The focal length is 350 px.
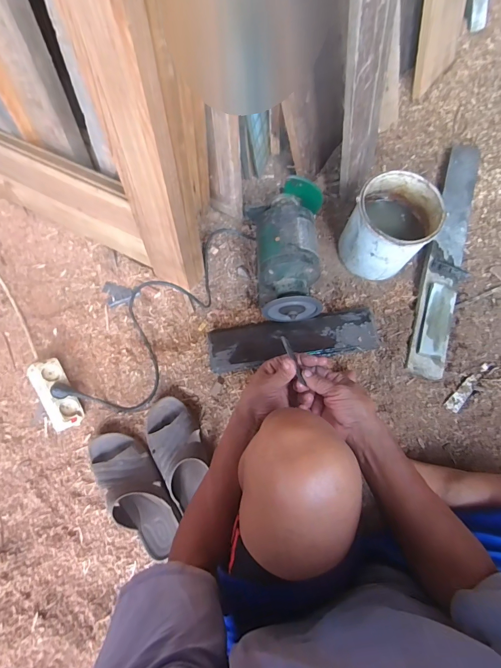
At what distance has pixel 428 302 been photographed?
814mm

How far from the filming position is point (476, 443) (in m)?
0.751

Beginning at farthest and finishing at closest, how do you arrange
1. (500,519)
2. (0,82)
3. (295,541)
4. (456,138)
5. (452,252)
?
(456,138) > (452,252) > (0,82) > (500,519) > (295,541)

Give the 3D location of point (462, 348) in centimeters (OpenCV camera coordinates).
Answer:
(49.1, 3.3, 82.0)

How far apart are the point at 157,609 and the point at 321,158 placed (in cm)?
99.6

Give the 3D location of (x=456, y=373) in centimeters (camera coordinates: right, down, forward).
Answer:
(46.7, 9.0, 80.2)

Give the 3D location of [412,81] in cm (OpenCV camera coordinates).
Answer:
(46.9, -73.3, 102.7)

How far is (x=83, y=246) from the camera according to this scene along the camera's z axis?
0.922 m

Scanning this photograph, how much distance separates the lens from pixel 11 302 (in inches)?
35.10

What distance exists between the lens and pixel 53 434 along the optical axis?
0.798 metres

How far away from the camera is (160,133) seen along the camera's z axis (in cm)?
51.7

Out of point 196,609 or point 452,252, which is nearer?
point 196,609

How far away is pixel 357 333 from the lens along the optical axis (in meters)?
0.792

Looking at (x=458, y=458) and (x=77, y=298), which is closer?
(x=458, y=458)

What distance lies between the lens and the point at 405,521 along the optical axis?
443 millimetres

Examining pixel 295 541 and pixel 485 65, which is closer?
pixel 295 541

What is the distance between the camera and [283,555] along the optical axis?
0.344 meters

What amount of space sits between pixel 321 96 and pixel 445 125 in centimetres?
42.1

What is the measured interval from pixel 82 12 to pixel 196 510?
0.617 m

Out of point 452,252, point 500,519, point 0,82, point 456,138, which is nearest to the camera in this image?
point 500,519

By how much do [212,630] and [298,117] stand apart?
36.42 inches

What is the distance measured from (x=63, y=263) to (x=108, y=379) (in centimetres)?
33.9

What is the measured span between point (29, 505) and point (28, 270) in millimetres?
564
